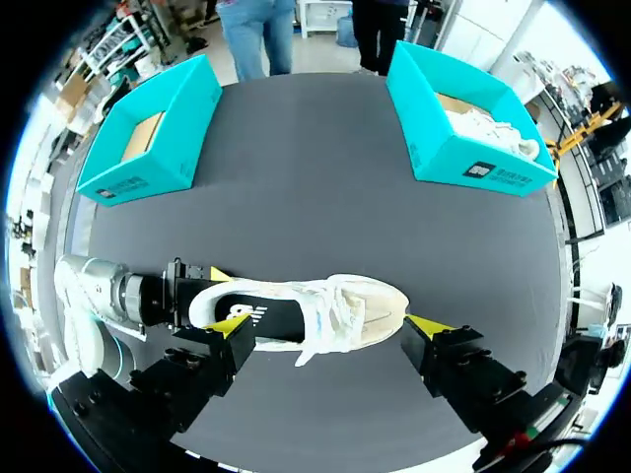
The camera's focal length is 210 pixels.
How far apart are the spot at pixel [423, 232] and the spot at pixel [243, 92] in real space, point to point? 20.5 inches.
Tell me if the spot at pixel [243, 92] is nearer to the camera than 10 inches. Write 1 for yes and 0 for no. 0
How far off is the spot at pixel [317, 303] from whoever took this picture? 8.7 inches.
In this photo, does the spot at pixel [376, 157] lie less than 6 inches from the point the shot was taken from? Write 1 for yes and 0 for no. 0
Distance of the spot at pixel [457, 90] from the lens? 14.4 inches.
the depth at the spot at pixel [423, 232]? 13.1 inches.
Checking: how far is the spot at pixel [252, 263] from my camera right now? 12.4 inches.
Range to the spot at pixel [170, 236]? 12.4 inches.
